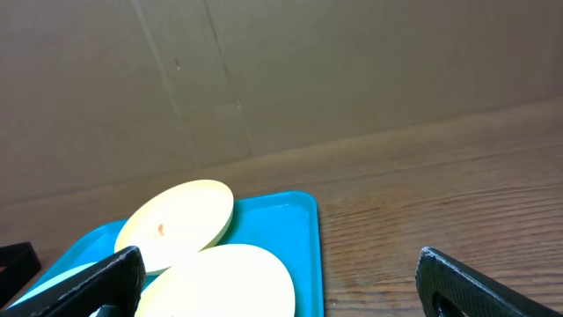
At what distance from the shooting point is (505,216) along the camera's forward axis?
31.9 cm

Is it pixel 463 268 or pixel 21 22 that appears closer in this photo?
pixel 463 268

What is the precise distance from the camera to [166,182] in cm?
65.6

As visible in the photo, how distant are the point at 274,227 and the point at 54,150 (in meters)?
0.658

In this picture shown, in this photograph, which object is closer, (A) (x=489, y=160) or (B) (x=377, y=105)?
(A) (x=489, y=160)

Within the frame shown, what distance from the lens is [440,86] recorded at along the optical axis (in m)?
0.554

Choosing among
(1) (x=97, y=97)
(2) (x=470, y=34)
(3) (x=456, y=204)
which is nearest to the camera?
(3) (x=456, y=204)

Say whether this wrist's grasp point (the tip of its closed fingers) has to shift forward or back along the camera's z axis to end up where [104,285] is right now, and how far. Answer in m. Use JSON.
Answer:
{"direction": "back", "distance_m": 0.020}

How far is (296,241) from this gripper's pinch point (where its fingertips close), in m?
0.282

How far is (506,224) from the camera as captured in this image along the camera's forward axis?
30.9 cm

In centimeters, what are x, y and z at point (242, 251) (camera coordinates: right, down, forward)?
(-4.4, 11.3, 34.3)

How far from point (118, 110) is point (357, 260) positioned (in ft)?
1.994

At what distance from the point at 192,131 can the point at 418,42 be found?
1.637 ft

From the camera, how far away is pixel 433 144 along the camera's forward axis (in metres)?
0.499

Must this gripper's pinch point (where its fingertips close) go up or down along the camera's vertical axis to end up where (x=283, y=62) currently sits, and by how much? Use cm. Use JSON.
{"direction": "up", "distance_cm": 22.3}

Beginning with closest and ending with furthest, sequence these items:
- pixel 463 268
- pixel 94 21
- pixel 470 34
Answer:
1. pixel 463 268
2. pixel 470 34
3. pixel 94 21

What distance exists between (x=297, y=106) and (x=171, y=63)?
0.916 feet

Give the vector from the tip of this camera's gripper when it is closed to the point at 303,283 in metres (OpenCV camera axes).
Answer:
(0.027, 0.101, 0.210)

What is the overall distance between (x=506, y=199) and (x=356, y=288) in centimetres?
21.9

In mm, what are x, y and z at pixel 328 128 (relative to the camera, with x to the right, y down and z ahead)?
(107, -63, 615)

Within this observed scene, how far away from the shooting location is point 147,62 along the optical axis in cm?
59.9

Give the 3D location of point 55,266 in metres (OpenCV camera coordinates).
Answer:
(-0.341, 0.167, 0.432)

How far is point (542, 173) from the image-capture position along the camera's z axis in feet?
1.198

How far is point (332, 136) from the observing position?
622mm

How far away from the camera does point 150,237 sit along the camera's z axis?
44.1 cm

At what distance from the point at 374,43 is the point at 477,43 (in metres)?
0.184

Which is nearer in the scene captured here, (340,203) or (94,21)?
(340,203)
